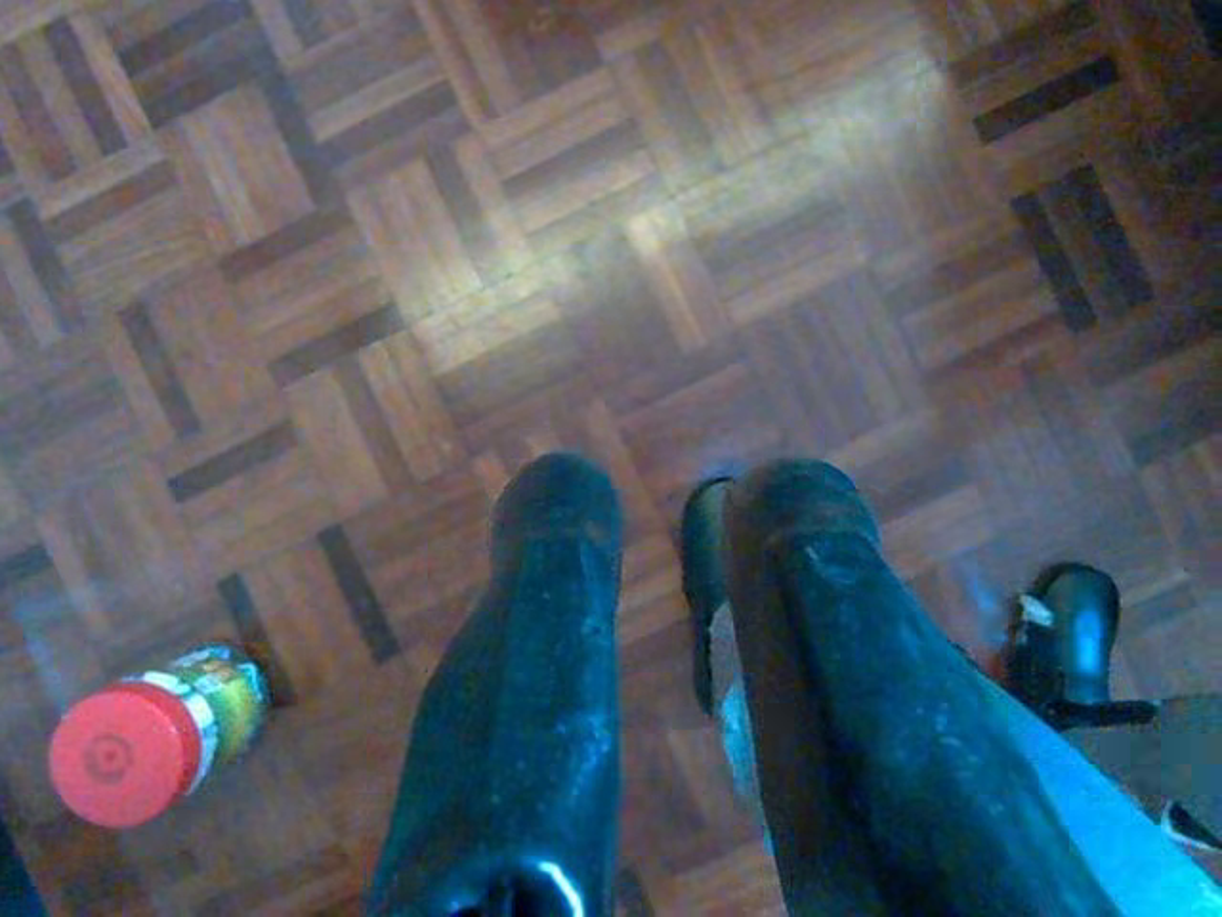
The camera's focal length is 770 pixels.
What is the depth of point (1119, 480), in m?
0.65
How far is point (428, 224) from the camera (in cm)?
67.2
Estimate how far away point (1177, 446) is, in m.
0.65
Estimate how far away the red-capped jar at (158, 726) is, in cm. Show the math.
Real size ≈ 9.8 cm
Endpoints: (133, 675), (192, 793)
Apparent size = √((192 − 133)² + (793 − 675)²) = 132 px
Depth = focal length × real size / apparent size = 770 × 9.8 / 132 = 57.2 cm
